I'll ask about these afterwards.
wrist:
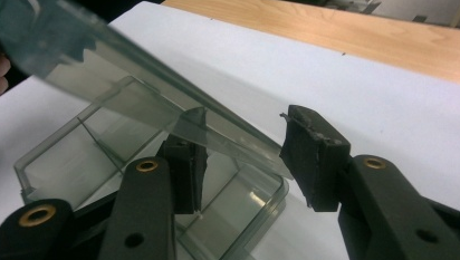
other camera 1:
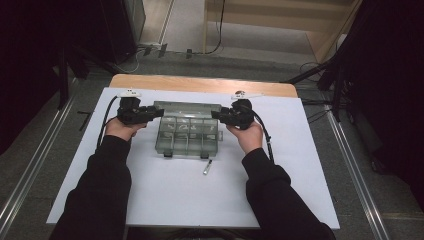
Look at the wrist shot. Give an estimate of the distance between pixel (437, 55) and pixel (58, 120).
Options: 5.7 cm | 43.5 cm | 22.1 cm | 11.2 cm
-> 43.5 cm
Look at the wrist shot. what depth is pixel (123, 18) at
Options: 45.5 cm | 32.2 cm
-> 45.5 cm
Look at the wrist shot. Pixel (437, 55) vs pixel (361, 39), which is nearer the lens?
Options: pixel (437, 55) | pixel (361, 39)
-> pixel (437, 55)
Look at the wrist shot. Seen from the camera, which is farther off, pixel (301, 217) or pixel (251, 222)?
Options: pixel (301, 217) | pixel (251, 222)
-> pixel (301, 217)
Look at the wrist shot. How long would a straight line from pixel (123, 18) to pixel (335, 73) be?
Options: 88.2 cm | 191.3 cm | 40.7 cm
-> 40.7 cm
